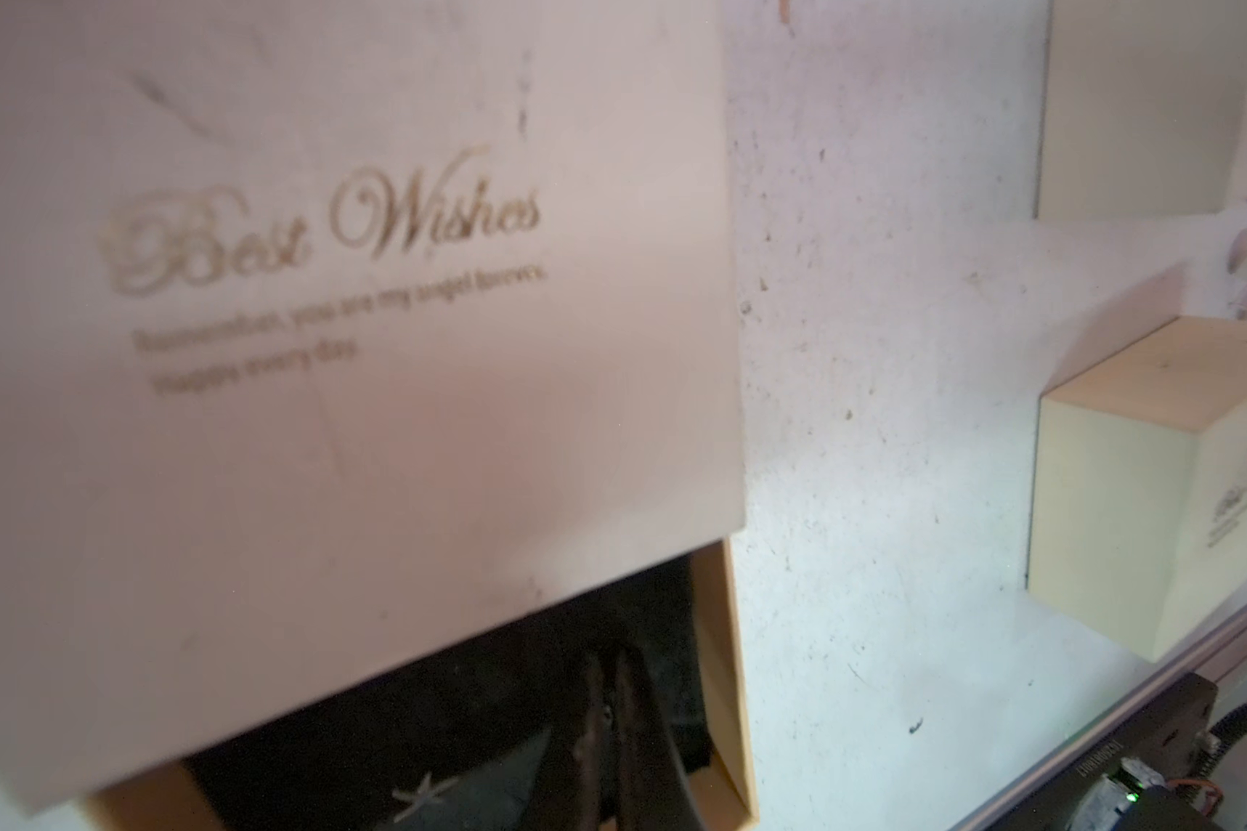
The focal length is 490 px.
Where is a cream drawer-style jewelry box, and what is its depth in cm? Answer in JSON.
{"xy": [1161, 480], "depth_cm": 13.9}
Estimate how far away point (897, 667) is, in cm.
16.7
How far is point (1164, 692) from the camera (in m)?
0.261
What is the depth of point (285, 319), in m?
0.050
